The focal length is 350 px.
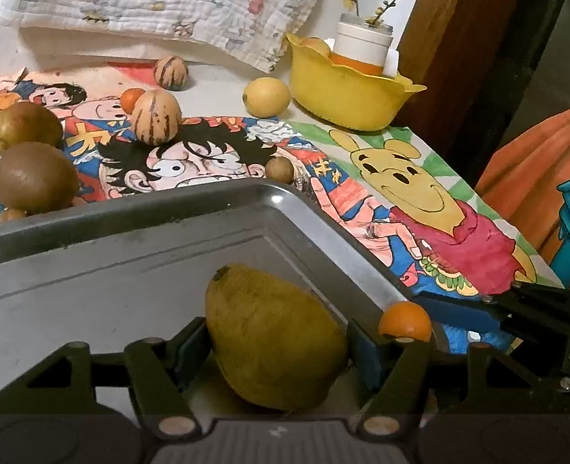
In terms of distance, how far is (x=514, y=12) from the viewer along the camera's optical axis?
1.624ft

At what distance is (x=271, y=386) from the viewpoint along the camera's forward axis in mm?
123

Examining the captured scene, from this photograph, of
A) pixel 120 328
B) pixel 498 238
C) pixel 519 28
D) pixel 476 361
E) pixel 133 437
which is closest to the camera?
pixel 133 437

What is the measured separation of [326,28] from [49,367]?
622 millimetres

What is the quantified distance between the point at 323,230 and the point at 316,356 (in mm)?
152

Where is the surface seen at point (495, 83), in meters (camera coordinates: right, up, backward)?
(0.444, 0.315, -0.586)

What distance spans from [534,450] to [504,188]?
73.8 centimetres

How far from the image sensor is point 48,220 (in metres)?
0.174

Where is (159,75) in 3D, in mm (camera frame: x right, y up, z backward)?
(-171, 216, -423)

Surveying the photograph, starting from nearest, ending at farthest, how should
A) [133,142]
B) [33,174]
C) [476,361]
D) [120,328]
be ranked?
[476,361] < [120,328] < [33,174] < [133,142]

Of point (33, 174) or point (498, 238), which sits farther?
point (498, 238)

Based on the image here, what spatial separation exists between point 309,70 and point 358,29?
0.093 meters

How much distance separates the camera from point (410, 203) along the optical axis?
387mm

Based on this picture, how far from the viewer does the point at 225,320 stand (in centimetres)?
12.9

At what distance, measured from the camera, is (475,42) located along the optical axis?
50.8 cm

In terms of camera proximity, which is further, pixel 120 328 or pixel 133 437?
pixel 120 328

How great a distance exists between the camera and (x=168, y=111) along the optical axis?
0.965ft

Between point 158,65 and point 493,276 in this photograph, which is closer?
point 493,276

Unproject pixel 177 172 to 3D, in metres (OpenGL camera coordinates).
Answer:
(-0.093, 0.052, -0.291)

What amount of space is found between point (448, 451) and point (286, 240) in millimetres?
215

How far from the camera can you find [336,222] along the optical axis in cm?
27.1

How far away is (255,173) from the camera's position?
1.078 feet

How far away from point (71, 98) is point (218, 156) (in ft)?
0.725
